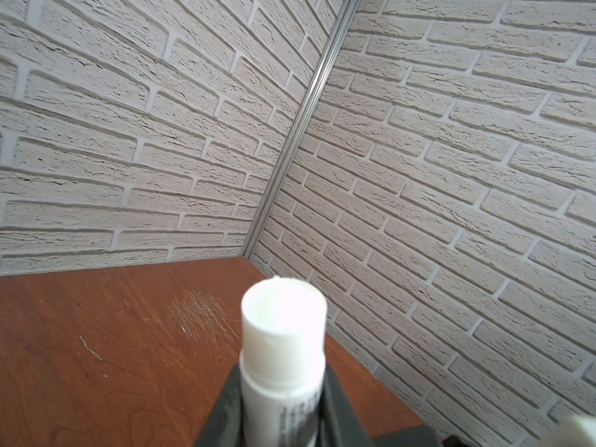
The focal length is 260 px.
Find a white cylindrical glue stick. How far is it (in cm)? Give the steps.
Location: (282, 306)
Edge pixels: (239, 361), (325, 363)
Size in pixels = √((325 - 239)² + (363 - 361)²) = 86 px
Physical size ≈ 2.4 cm
Distance from the camera = focal length × physical size / size in pixels = 260 × 2.4 / 86 = 7.3 cm
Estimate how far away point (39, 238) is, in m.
0.45
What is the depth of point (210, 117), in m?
0.59
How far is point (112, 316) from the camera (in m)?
0.44
